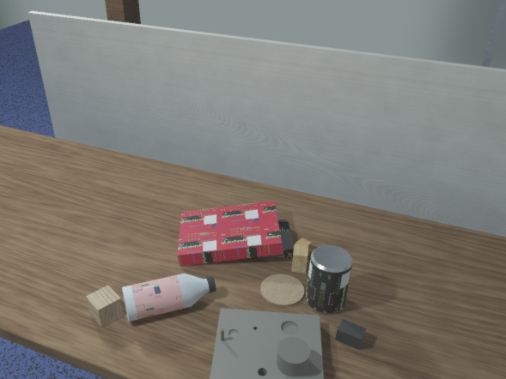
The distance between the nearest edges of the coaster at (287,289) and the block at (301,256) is 17 mm.
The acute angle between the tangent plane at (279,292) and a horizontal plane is 0 deg.
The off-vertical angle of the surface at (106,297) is 90 deg.
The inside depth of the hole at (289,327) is 5 mm.
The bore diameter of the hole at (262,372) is 15 mm.
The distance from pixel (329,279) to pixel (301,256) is 129 mm.
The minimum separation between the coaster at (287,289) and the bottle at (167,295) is 91 mm.
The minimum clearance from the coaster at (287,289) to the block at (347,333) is 95 mm.
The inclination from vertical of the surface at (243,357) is 90 deg.
